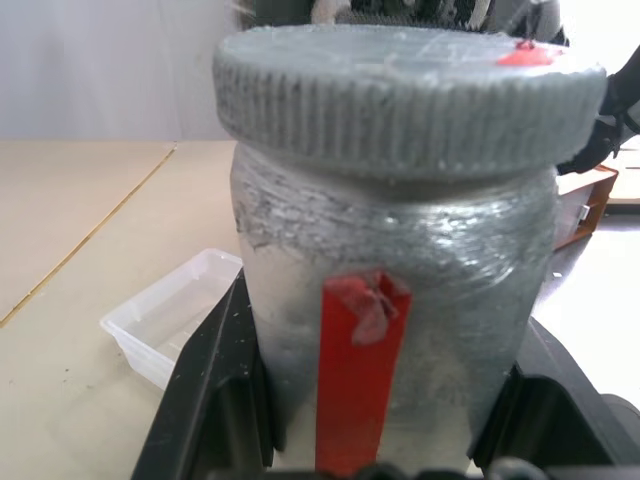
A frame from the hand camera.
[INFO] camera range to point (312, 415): 2.4 in
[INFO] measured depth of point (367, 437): 2.4 in
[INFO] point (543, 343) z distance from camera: 2.6 in
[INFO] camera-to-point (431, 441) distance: 2.4 in
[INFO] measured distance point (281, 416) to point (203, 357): 0.6 in
